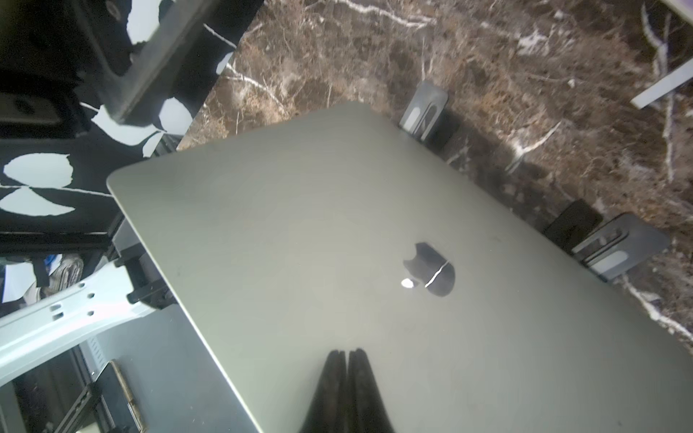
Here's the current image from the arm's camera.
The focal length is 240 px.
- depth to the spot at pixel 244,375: 3.4 inches
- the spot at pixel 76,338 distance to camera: 11.4 inches
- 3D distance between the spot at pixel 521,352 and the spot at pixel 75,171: 27.9 inches
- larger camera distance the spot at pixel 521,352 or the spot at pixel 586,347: The spot at pixel 586,347
